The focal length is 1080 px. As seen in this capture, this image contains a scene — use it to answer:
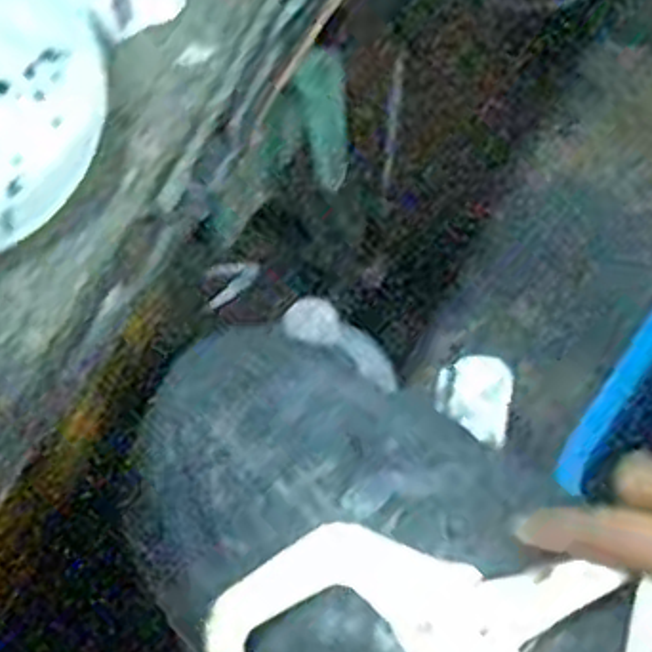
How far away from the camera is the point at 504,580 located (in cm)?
45.2

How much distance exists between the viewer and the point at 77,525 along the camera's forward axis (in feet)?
1.507

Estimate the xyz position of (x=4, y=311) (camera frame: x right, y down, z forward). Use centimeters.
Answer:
(-13.3, -0.6, 44.0)

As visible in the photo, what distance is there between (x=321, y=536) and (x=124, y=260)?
0.150m

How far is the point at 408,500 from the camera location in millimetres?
482

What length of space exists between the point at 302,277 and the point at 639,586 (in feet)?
1.578

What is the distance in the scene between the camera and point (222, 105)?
521mm

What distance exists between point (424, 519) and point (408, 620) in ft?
0.149

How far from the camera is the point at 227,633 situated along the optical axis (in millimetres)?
460

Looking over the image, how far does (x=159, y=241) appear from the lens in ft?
1.623

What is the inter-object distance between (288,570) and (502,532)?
9.3 centimetres

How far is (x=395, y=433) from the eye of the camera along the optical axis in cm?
50.4

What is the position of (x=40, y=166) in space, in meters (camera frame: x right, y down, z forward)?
(-0.123, -0.068, 0.464)

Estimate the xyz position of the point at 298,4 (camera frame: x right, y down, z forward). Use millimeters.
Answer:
(-15, -155, 544)

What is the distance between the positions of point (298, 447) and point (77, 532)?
4.28 inches

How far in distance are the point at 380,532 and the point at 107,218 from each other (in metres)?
0.182

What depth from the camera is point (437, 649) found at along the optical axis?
1.473 ft

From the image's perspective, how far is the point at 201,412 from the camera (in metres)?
0.507
